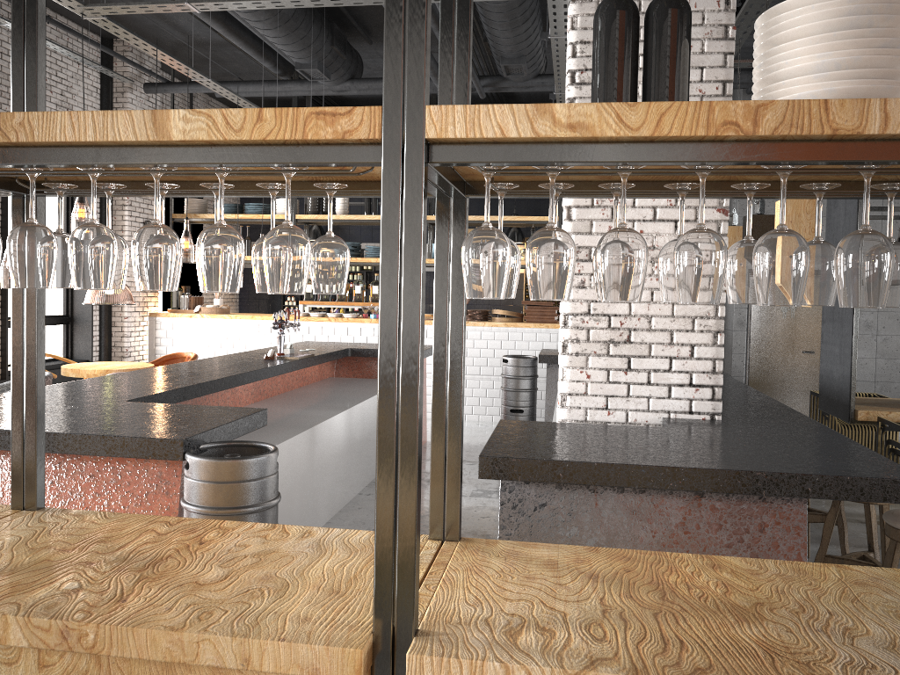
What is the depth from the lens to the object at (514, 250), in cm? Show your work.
Opposite edges: (504, 182), (506, 298)
Real size across the view ≈ 27.5 cm
Size in pixels = √((506 − 504)² + (298 − 182)²) = 116 px
Focal length ≈ 780 px
Distance = focal length × real size / size in pixels = 780 × 27.5 / 116 = 184.9 cm
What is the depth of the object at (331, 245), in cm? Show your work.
Opposite edges: (330, 182), (329, 294)
Real size across the view ≈ 27.4 cm
Size in pixels = √((330 − 329)² + (294 − 182)²) = 112 px
Distance = focal length × real size / size in pixels = 780 × 27.4 / 112 = 190.8 cm
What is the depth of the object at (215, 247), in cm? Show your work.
Opposite edges: (218, 183), (216, 298)
Real size across the view ≈ 28.9 cm
Size in pixels = √((218 − 216)² + (298 − 183)²) = 115 px
Distance = focal length × real size / size in pixels = 780 × 28.9 / 115 = 196.0 cm
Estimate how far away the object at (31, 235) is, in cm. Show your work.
Opposite edges: (39, 171), (27, 288)
Real size across the view ≈ 26.1 cm
Size in pixels = √((39 − 27)² + (288 − 171)²) = 118 px
Distance = focal length × real size / size in pixels = 780 × 26.1 / 118 = 172.5 cm
